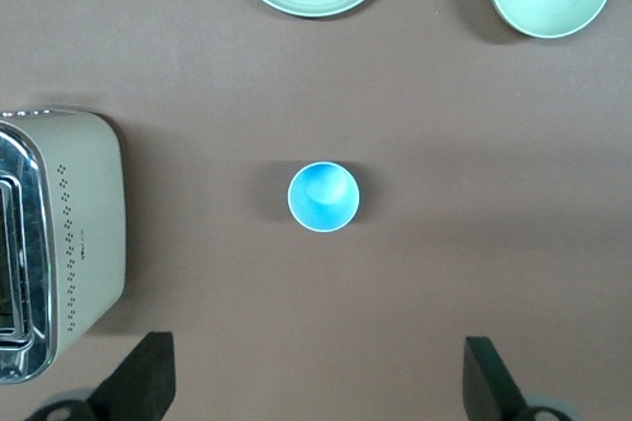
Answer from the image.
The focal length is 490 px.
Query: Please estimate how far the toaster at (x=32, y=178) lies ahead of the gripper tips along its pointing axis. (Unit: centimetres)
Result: 26.4
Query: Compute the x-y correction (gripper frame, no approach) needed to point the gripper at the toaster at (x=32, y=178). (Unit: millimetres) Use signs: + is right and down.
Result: (-267, -38)
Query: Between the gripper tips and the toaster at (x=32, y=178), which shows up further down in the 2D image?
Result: the gripper tips
